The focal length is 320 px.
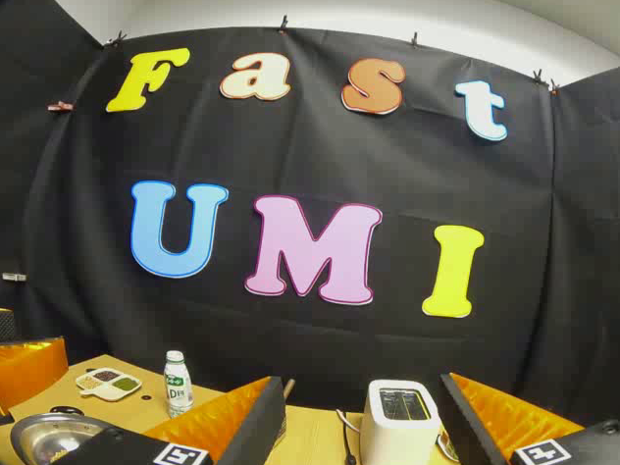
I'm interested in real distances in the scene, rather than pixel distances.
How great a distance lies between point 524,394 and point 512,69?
157.7cm

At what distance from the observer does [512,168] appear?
953 mm

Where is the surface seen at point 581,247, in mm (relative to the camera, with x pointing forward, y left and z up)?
(780, -910, -53)

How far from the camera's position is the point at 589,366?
60.8 centimetres

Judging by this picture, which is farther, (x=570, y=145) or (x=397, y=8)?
(x=397, y=8)

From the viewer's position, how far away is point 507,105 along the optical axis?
99.2 centimetres

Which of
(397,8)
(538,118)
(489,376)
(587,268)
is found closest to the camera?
(587,268)

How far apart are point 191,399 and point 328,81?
120.0cm

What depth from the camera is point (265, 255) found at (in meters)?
0.96

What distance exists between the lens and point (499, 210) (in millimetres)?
934

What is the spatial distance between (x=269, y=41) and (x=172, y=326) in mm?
1224

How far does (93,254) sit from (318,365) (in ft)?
2.78

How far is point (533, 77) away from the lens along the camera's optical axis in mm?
1040

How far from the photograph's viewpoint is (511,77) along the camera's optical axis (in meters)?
1.02

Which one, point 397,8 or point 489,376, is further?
point 397,8

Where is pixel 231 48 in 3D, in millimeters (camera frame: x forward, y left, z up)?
(1022, 345, 813)

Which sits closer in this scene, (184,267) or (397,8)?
(184,267)

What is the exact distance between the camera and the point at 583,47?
1091 mm

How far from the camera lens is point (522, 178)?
0.95 m

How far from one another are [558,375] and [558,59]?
1.83 m

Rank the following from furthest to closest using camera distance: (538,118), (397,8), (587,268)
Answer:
1. (397,8)
2. (538,118)
3. (587,268)

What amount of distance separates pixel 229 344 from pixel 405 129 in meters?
0.99

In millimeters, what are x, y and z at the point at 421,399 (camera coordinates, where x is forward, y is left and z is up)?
(539, -216, -394)
